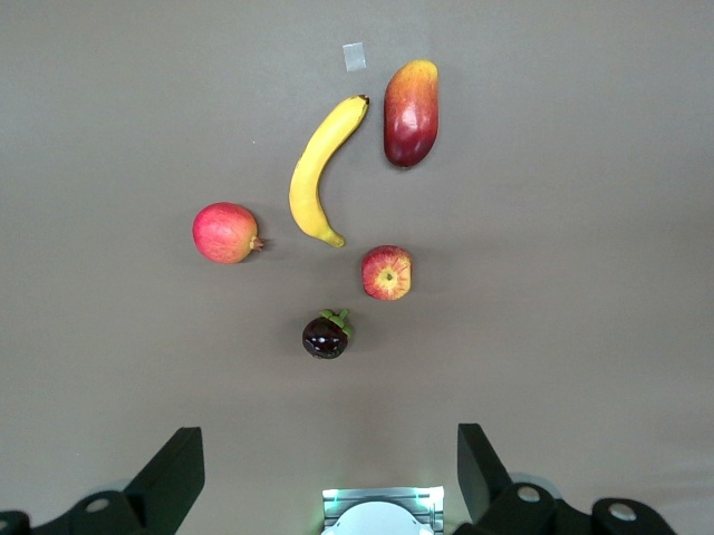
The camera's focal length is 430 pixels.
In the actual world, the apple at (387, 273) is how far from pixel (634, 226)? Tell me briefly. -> ~33.8 centimetres
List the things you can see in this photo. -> A mango, a banana, a pomegranate, an apple, a small dark fruit with a green top, a small pale piece of tape and parts of a gripper are in view on a gray surface.
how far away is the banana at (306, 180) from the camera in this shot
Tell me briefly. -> That's 52.6 centimetres.
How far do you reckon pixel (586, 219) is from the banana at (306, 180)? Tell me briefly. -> Close to 36.9 centimetres.
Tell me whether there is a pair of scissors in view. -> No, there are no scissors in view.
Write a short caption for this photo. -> Assorted fruit on a gray surface
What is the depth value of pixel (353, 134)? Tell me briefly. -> That's 54.5 centimetres.
